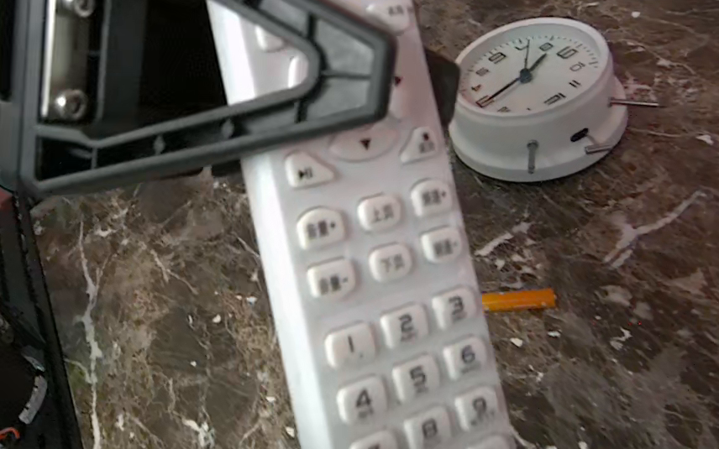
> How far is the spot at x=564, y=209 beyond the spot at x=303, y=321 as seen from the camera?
305mm
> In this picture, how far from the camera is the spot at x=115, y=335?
460mm
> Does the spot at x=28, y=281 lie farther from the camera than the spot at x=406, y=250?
yes
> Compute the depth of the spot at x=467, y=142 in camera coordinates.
438mm
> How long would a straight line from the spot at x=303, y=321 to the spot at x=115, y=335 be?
414mm
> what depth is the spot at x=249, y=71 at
100mm
